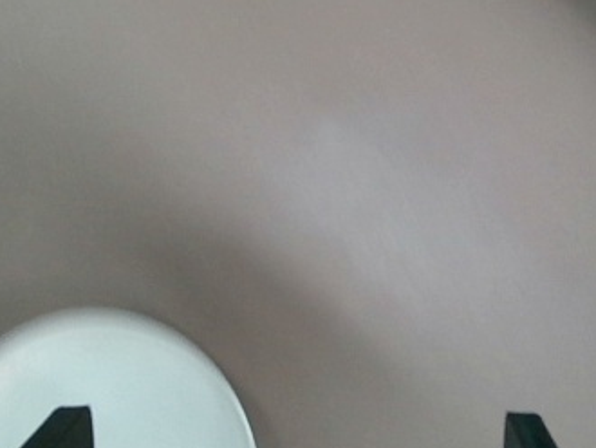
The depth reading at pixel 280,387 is 46cm.
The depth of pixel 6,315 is 47cm.
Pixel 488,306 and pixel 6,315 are 31cm apart.
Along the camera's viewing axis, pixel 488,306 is 46cm out.
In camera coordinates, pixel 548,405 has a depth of 46cm.
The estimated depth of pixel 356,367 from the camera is 46cm.
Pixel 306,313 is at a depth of 46cm.
